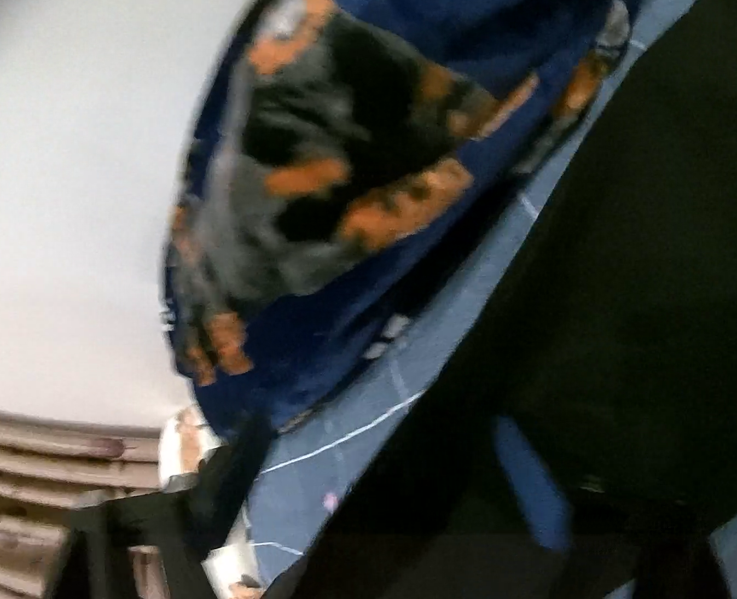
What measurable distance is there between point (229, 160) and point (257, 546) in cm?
63.8

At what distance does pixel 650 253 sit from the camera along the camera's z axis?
106 millimetres

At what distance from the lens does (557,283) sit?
13.8 cm

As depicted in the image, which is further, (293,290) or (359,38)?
(293,290)

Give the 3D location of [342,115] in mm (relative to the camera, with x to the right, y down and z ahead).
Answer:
(-10, -70, 114)

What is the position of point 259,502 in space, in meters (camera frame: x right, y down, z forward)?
(-0.188, 0.336, 0.469)

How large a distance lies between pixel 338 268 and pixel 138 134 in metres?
0.237

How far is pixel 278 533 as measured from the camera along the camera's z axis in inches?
15.93

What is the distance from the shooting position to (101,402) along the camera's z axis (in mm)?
609

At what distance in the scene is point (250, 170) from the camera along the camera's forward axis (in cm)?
14.7

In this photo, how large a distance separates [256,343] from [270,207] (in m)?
0.094

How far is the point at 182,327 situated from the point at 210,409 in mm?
94

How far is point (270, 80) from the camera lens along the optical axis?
12.4 centimetres

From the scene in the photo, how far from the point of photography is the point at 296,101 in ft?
0.387

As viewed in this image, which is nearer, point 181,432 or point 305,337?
point 305,337

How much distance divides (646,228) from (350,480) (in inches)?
11.20

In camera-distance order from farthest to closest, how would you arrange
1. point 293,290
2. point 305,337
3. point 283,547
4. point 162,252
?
point 283,547 > point 162,252 > point 305,337 > point 293,290

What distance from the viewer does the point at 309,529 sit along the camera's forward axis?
323 mm

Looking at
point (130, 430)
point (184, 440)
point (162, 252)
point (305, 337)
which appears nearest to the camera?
point (305, 337)

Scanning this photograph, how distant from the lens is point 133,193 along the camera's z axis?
0.855 ft

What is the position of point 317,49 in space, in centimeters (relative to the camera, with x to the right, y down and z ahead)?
(-2.1, -10.0, 10.5)

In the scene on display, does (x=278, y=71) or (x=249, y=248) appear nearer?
(x=278, y=71)

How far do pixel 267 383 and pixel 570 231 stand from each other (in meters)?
0.209
